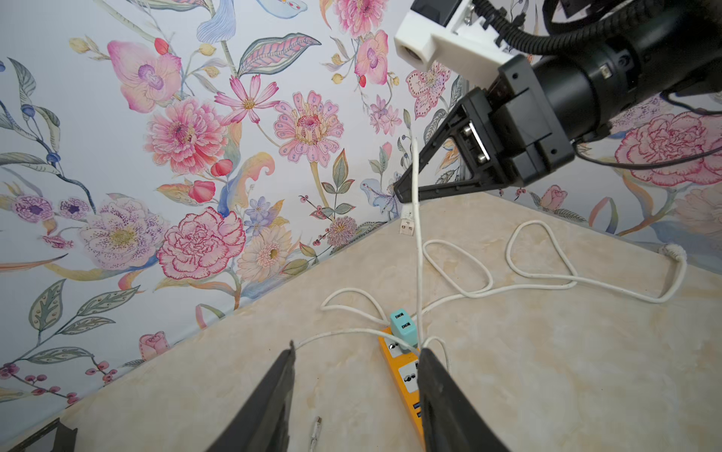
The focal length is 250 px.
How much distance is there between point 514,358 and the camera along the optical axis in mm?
371

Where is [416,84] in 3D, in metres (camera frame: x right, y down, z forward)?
(0.149, -0.321, 0.639)

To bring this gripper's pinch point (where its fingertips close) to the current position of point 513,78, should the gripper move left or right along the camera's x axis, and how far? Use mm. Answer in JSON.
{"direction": "right", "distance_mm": 88}

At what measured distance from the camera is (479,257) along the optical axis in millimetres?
542

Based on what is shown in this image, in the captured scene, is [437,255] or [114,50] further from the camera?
[437,255]

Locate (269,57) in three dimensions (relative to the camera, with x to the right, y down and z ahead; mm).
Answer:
(-157, -271, 452)

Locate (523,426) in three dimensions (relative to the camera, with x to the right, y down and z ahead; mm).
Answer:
(203, 236, 309)

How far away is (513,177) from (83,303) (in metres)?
0.641

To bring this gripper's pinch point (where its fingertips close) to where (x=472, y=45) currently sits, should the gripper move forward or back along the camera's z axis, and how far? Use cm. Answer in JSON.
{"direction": "forward", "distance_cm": 6.6}

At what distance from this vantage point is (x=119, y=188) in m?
0.402

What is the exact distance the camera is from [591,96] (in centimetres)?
15.0

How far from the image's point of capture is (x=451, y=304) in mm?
464

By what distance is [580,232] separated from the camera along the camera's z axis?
54.2cm

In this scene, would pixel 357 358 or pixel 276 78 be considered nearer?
pixel 357 358

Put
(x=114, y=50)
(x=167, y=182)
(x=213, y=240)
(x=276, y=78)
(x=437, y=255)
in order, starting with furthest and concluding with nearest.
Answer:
1. (x=437, y=255)
2. (x=213, y=240)
3. (x=276, y=78)
4. (x=167, y=182)
5. (x=114, y=50)

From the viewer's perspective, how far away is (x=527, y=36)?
6.49 inches

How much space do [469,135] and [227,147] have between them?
1.422 ft

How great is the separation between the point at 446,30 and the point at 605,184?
0.632 meters

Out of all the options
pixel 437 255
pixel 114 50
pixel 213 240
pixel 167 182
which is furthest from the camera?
pixel 437 255

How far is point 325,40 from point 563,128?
0.472 metres

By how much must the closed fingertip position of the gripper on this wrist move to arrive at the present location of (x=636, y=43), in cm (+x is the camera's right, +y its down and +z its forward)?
(15.5, -14.2, 4.5)

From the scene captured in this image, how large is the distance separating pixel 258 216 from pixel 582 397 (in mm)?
582

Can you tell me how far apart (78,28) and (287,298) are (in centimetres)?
49.8

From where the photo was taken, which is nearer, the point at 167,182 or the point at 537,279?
the point at 167,182

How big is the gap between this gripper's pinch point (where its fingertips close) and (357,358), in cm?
36.0

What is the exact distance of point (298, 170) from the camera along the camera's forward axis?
0.551 m

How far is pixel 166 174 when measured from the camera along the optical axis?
0.427m
